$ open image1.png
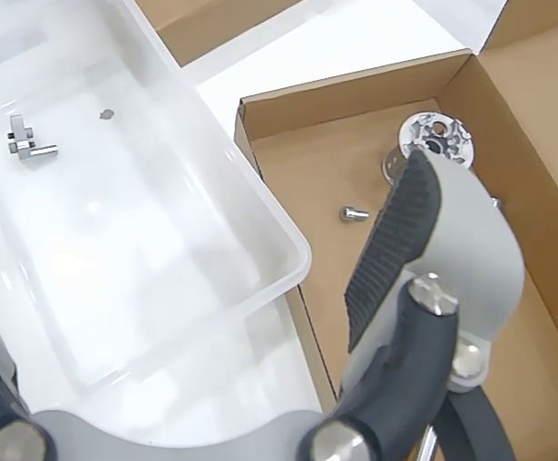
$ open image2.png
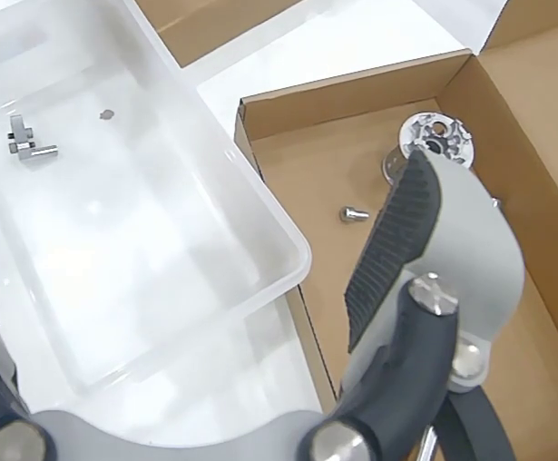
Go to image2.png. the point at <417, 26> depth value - 0.460 m
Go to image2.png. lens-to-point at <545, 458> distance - 0.372 m
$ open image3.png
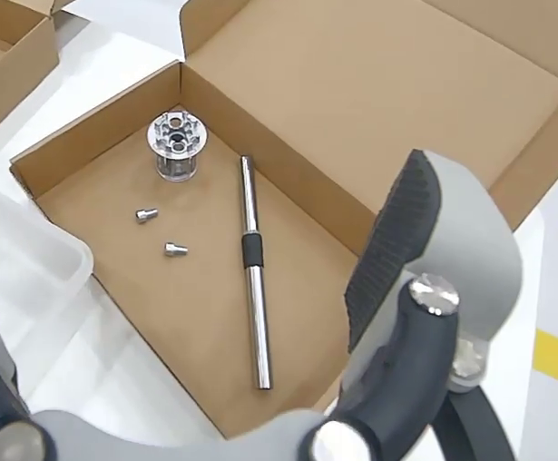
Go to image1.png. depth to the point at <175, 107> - 0.346 m
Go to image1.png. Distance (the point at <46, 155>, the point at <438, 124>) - 0.332 m
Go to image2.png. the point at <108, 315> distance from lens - 0.351 m
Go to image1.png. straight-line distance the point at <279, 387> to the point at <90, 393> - 0.138 m
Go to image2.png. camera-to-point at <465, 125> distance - 0.405 m
